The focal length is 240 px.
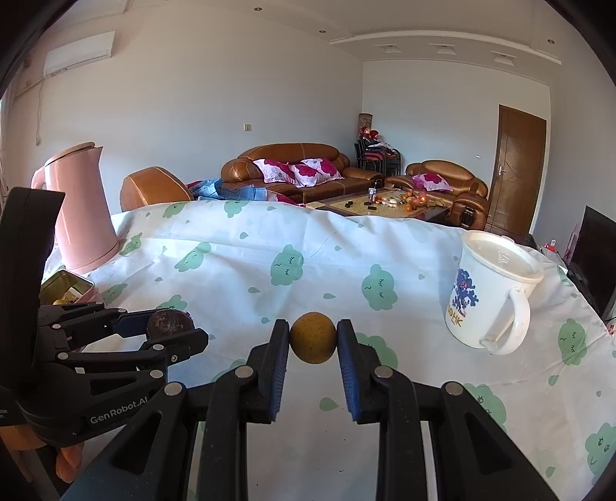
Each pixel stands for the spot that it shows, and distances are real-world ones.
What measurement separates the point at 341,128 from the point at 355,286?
417.6cm

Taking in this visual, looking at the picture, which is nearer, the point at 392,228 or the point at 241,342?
the point at 241,342

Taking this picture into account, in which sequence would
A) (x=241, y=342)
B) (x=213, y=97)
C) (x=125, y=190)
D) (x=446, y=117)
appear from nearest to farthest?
(x=241, y=342) → (x=125, y=190) → (x=213, y=97) → (x=446, y=117)

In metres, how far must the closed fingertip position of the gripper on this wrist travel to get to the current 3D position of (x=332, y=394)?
0.069

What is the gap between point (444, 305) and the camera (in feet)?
0.830

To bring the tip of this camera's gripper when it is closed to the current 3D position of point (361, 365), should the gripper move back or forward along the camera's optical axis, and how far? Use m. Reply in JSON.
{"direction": "back", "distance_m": 0.047}

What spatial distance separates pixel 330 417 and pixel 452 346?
5.59 inches

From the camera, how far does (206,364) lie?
0.176m

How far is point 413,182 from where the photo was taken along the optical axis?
2977mm

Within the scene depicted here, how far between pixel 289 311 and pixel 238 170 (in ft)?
8.067

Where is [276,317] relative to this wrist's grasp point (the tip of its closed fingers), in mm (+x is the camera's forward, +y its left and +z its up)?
(102, 36, -15)

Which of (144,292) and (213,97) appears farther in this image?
(213,97)

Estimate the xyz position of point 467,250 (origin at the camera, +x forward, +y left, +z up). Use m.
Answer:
(0.179, -0.141, 0.013)

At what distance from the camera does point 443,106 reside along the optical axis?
111.42 inches

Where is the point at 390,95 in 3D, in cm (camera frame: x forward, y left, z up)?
(332.8, -146.6, 310.4)

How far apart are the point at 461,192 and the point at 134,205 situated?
367.1cm

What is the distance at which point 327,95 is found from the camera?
10.303 ft

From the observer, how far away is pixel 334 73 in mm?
3013

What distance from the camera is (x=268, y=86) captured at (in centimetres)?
241.6

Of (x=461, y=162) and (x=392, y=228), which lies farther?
(x=461, y=162)

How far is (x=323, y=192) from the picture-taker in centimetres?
245.2

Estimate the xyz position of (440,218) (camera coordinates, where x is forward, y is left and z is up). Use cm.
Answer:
(183.5, -114.0, 41.2)

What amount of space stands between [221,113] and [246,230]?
8.798 feet

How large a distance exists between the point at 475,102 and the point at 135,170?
4780 millimetres

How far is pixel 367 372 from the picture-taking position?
0.078 meters

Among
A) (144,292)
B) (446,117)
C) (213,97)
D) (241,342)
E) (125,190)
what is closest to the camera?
(241,342)

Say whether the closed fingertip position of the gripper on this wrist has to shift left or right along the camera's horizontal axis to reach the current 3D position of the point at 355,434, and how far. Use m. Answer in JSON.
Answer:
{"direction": "right", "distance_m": 0.030}
